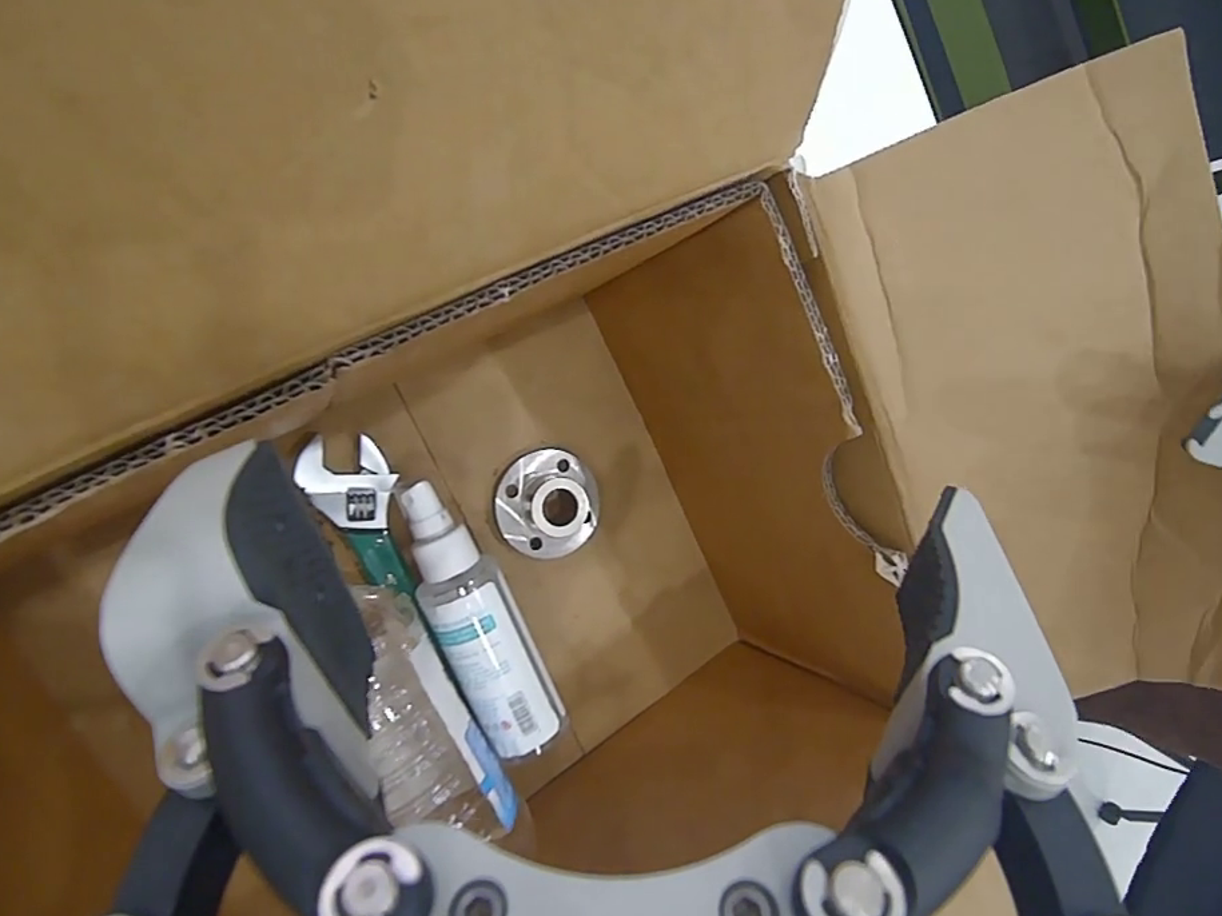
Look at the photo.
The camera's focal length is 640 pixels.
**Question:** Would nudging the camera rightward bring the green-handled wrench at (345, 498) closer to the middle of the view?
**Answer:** no

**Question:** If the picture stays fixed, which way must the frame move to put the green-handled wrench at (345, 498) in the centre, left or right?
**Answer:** left

